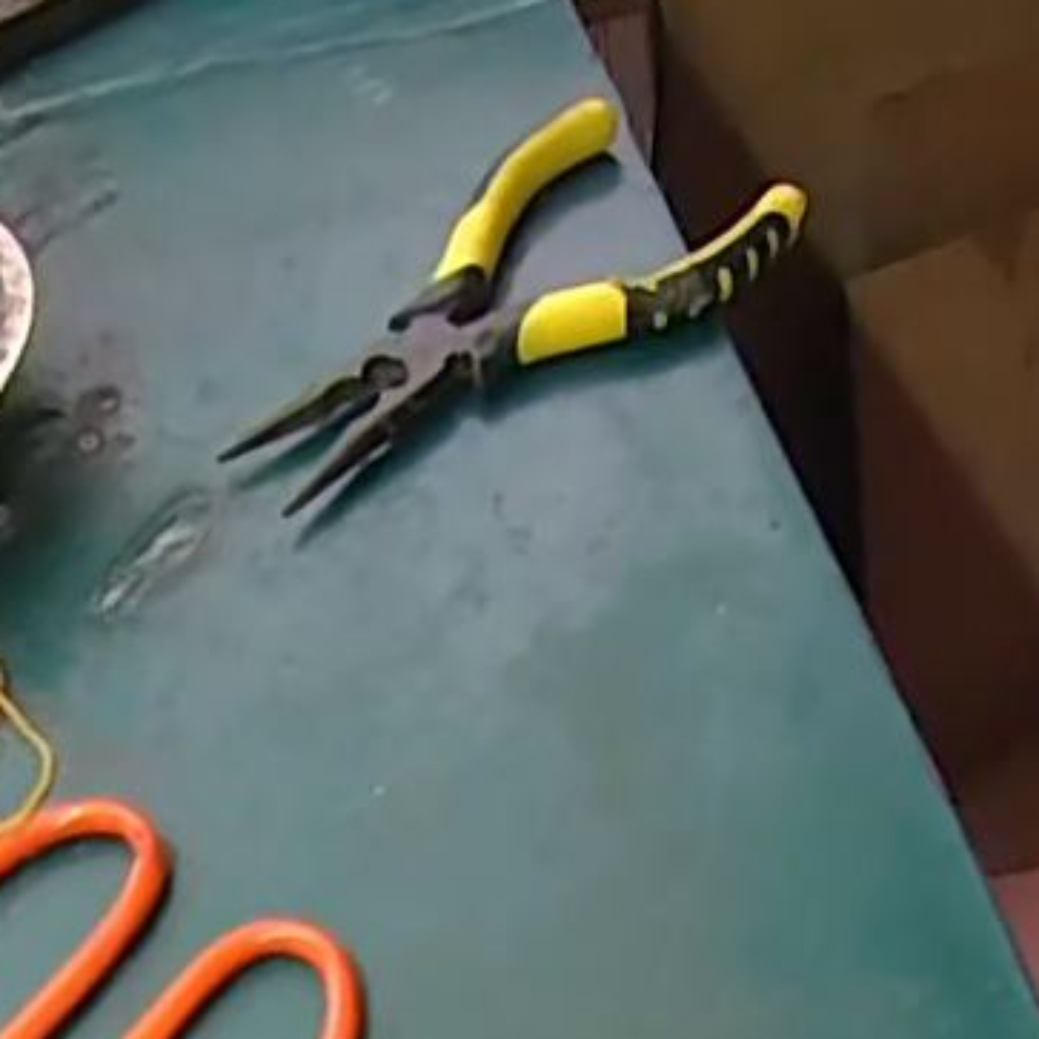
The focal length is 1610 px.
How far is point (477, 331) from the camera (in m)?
0.39
